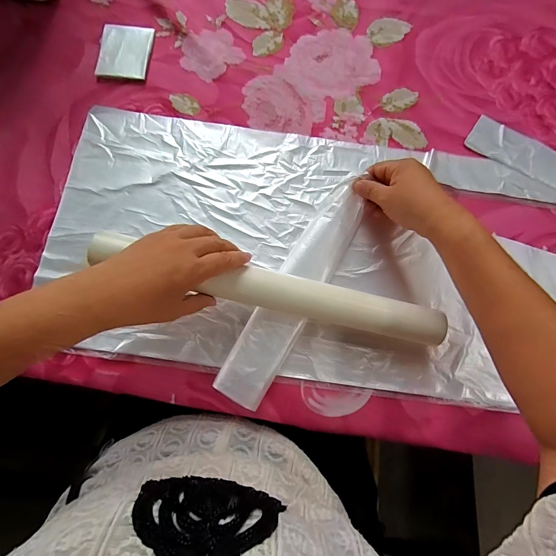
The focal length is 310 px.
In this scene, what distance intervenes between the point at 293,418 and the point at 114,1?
58.5 centimetres

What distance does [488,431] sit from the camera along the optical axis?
334 millimetres

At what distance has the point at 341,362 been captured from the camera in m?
0.347

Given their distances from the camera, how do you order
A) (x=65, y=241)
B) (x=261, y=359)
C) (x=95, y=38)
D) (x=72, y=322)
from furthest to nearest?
(x=95, y=38) → (x=65, y=241) → (x=261, y=359) → (x=72, y=322)

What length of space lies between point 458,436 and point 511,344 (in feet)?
0.513

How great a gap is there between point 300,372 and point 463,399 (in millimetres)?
179

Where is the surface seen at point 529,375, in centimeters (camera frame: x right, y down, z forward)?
(18.4, 7.1, 22.7)

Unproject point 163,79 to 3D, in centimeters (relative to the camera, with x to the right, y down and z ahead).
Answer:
(-15.0, -26.1, 40.9)

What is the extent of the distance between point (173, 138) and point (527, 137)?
1.486 feet

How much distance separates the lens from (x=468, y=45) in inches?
16.51

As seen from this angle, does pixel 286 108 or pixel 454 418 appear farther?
pixel 286 108

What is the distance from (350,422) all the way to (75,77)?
0.534m

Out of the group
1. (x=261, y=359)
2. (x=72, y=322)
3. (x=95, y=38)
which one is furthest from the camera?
(x=95, y=38)

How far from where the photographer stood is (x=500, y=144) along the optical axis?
39.0 cm

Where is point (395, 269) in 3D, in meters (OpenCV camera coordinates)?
(0.140, -0.010, 0.369)

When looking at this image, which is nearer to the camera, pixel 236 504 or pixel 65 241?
pixel 236 504

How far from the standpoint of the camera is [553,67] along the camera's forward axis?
1.349ft

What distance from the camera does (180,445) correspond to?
338mm

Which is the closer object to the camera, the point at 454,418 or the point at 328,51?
the point at 454,418

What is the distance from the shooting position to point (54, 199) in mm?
379

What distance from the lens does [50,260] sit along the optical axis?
36.6 cm

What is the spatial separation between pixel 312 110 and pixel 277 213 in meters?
0.150

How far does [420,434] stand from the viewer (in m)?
0.338
